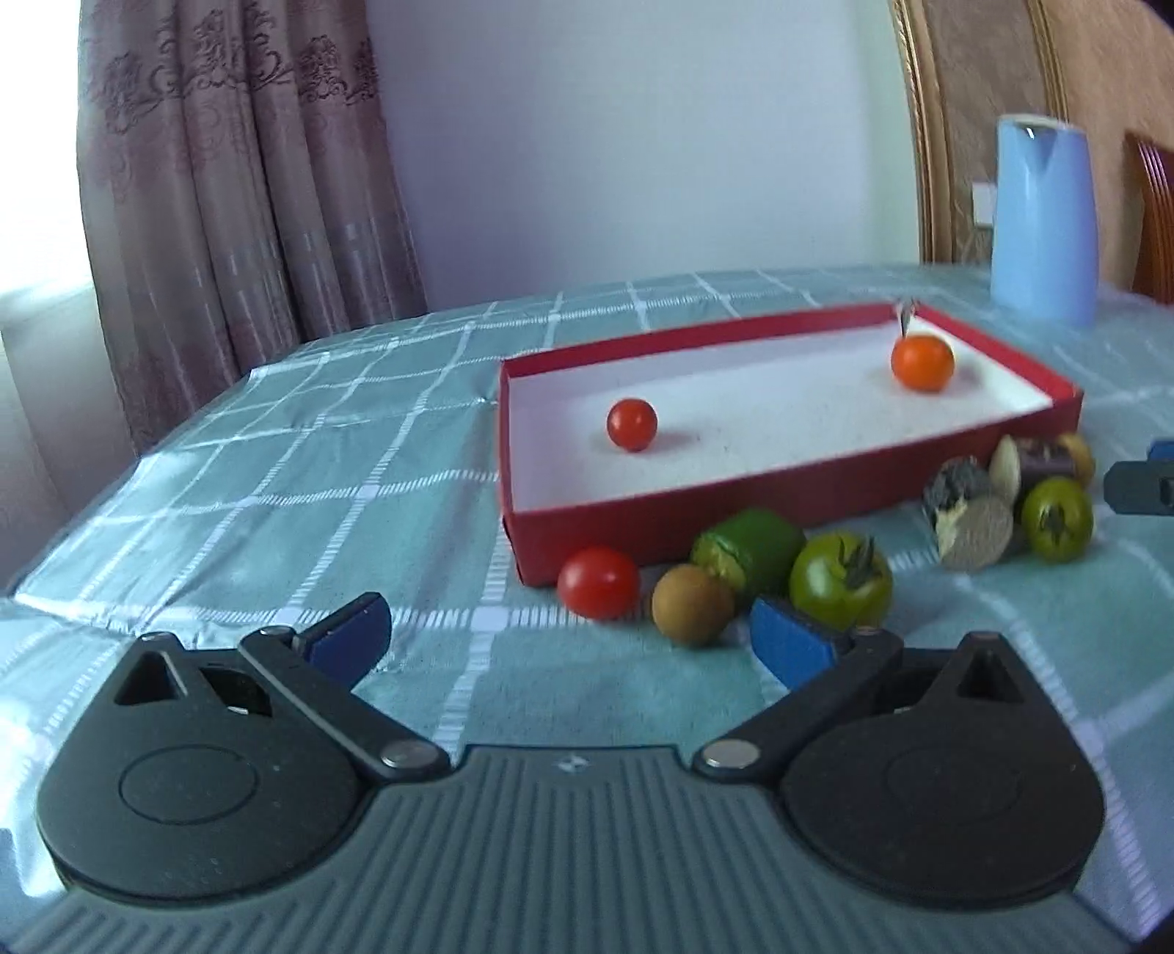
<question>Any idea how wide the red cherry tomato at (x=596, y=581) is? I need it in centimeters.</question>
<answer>roughly 2.7 cm</answer>
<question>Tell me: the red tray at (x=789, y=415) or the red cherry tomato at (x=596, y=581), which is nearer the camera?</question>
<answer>The red cherry tomato, by the look of it.</answer>
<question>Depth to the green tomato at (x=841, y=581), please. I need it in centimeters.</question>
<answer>Somewhere near 14.0 cm.</answer>
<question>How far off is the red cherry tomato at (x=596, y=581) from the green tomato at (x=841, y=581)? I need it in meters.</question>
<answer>I get 0.078 m.</answer>
